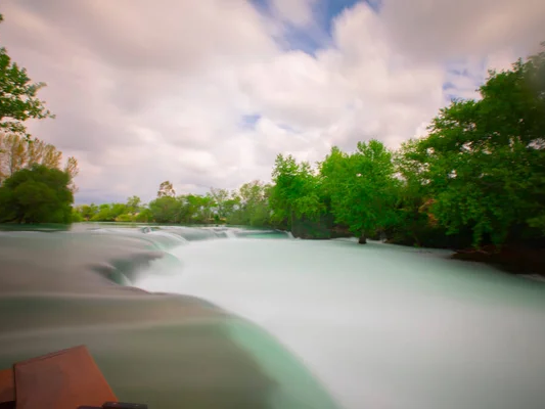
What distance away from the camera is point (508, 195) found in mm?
7290

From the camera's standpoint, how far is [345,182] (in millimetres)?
18157

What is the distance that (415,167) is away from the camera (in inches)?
520

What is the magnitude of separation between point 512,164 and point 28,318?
11.6m

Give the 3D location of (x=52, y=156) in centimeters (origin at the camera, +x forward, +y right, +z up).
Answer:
(1715, -1663, 358)

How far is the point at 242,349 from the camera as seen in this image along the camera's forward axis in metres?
2.67

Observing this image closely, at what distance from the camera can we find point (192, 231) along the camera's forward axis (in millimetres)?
18922

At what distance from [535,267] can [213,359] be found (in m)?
11.7

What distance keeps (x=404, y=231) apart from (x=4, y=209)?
28576 mm

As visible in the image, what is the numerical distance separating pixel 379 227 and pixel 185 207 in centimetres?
4224

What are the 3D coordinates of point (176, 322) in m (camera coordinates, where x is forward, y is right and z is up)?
(2.93, -1.23, -1.50)

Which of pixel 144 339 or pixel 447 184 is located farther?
pixel 447 184

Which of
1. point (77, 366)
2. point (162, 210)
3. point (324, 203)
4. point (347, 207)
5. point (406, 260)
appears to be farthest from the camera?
point (162, 210)

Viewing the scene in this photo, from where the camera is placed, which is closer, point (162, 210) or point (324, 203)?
point (324, 203)

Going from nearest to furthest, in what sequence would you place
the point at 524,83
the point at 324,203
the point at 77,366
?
the point at 77,366 < the point at 524,83 < the point at 324,203

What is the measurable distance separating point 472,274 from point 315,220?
16256 millimetres

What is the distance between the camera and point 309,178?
23891mm

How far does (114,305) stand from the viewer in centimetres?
314

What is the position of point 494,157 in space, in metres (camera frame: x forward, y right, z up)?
(7.66, 7.07, 1.49)

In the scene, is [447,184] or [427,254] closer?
[447,184]

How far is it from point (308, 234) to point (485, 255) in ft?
48.1

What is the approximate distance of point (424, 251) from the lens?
14.6 meters

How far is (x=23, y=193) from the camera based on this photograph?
15.2 m
